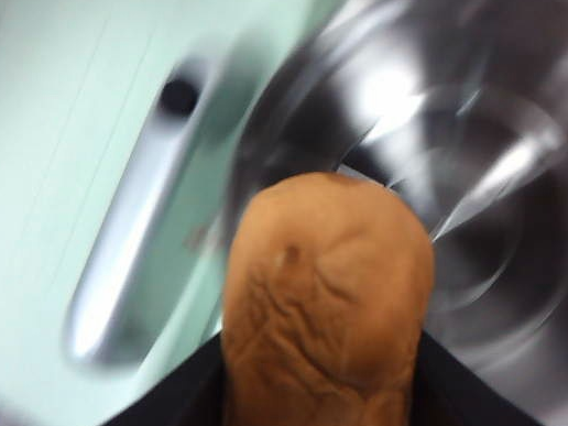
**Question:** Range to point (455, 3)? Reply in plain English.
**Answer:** Close to 8.1 inches.

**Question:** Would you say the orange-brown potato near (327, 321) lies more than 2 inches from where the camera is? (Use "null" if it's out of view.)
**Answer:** Yes

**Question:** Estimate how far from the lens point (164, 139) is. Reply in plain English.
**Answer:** Looks like 7.7 inches.

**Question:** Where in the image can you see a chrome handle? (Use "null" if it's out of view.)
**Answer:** (128, 255)

